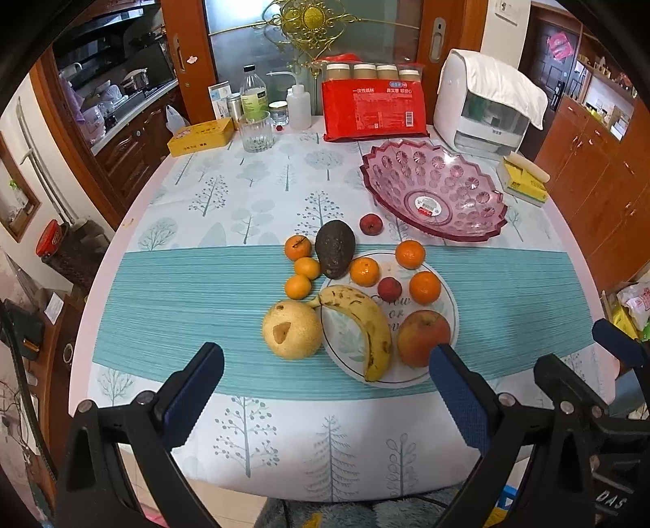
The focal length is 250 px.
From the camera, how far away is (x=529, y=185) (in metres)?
0.430

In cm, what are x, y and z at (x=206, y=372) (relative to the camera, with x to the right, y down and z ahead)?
(-4.9, 4.0, 9.0)

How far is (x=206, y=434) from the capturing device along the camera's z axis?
0.797ft

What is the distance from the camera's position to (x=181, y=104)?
1.435 meters

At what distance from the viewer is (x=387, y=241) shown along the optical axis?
0.394 metres

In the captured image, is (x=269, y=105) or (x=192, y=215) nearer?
(x=192, y=215)

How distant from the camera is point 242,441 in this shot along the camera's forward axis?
24.3 cm

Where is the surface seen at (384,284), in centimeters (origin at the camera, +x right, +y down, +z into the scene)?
(8.1, 1.2, 32.2)

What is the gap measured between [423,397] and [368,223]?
26.4cm

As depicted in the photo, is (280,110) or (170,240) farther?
(280,110)

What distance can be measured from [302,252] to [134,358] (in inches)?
12.35

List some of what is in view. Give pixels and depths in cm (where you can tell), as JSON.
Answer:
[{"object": "white appliance", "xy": [483, 102], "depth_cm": 41.0}, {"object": "banana", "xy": [367, 325], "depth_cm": 29.6}, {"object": "red apple", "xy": [422, 337], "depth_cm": 25.7}, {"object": "empty pink glass bowl", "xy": [432, 191]}, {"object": "yellow box", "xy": [200, 136], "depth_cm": 54.0}, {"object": "red packet", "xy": [373, 114], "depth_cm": 50.5}]

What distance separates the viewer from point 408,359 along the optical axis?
26.9 cm

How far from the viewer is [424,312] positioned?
0.279 metres

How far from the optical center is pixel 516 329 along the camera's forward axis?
307 mm

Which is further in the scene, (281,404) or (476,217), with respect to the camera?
(476,217)

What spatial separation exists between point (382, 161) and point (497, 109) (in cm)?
39.7

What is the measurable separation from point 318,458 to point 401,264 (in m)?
0.285
